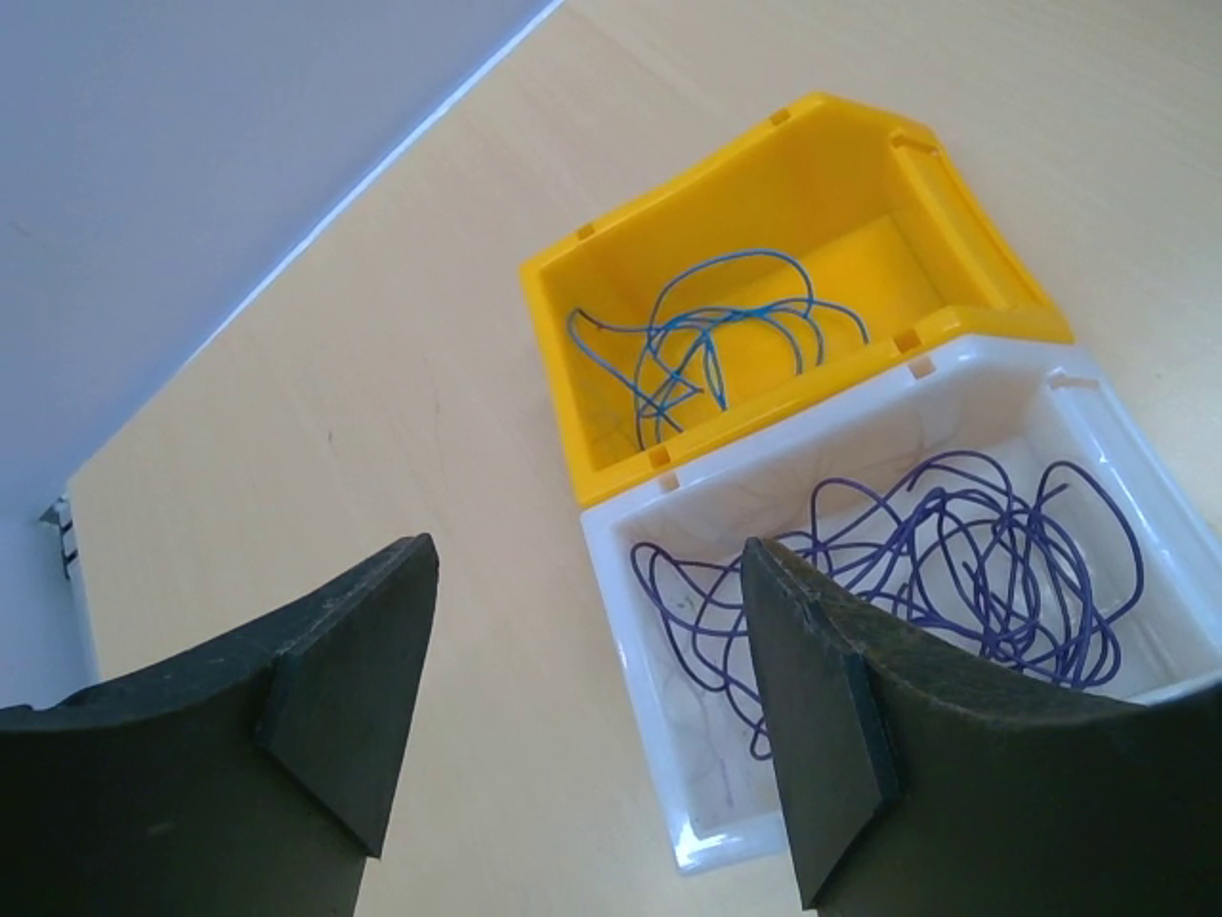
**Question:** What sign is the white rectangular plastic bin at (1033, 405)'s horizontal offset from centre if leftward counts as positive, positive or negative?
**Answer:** Negative.

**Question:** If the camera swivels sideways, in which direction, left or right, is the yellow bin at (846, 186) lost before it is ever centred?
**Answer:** Left.

